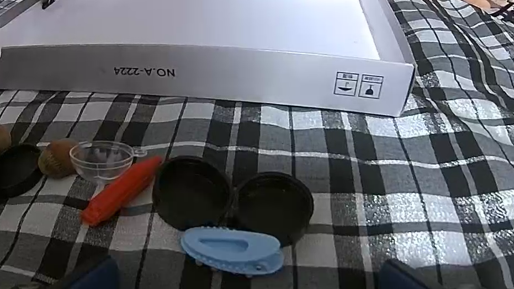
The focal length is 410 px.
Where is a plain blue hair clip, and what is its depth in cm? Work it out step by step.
Pixel: (232, 252)
Edges: (180, 242), (283, 259)
Size in pixels = √((283 - 180)² + (259 - 242)²) = 104 px
Actual size ≈ 3.9 cm
Depth = focal length × actual size / size in pixels = 410 × 3.9 / 104 = 15.4 cm
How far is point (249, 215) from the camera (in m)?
0.167
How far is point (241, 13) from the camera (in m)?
0.330
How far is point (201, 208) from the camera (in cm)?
16.9
